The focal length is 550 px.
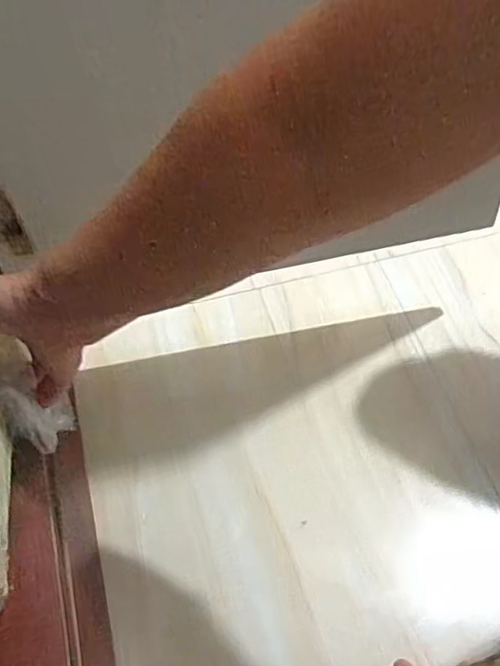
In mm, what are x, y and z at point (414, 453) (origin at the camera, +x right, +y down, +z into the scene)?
(181, 132, 576)

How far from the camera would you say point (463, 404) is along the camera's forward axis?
0.622 meters

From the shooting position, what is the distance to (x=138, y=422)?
0.682m

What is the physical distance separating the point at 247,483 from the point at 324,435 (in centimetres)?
10.0

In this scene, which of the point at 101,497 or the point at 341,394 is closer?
the point at 101,497

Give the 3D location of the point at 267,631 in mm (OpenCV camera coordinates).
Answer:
(14, 271, 450)

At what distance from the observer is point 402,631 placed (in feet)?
1.426

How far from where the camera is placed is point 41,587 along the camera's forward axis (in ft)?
1.346

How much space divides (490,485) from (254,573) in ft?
0.900

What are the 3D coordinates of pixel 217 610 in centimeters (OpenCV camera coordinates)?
(-3.2, 25.6, 46.7)

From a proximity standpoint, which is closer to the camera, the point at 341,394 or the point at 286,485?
the point at 286,485

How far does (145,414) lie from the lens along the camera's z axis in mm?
684

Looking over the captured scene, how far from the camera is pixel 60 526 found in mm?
456

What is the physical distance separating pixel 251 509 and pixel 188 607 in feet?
0.386

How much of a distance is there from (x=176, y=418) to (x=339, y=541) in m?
0.272

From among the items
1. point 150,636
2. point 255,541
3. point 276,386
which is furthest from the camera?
point 276,386

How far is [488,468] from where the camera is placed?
1.859 ft

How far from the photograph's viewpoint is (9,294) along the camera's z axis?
43.1cm

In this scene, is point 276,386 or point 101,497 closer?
point 101,497

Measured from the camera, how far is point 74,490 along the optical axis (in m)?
0.488

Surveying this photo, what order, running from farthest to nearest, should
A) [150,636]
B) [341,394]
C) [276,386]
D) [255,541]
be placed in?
[276,386], [341,394], [255,541], [150,636]

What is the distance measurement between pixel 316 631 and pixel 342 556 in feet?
0.267

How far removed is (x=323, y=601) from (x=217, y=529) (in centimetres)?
12.9
